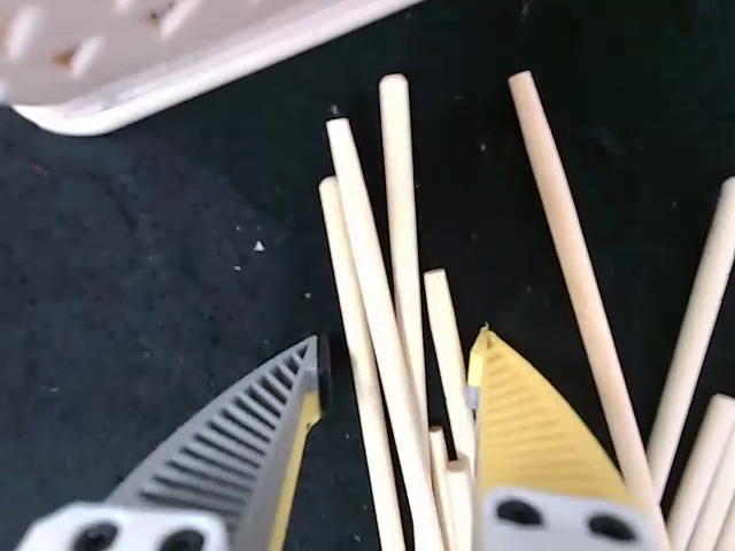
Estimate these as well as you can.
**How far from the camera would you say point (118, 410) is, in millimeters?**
Approx. 122 mm.

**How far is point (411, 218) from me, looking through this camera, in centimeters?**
Approx. 11 cm.

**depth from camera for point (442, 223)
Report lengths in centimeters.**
Approx. 11 cm.

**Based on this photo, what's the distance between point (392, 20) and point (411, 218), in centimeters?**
Approx. 4 cm.

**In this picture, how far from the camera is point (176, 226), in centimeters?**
Approx. 11 cm.

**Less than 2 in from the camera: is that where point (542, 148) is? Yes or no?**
No.

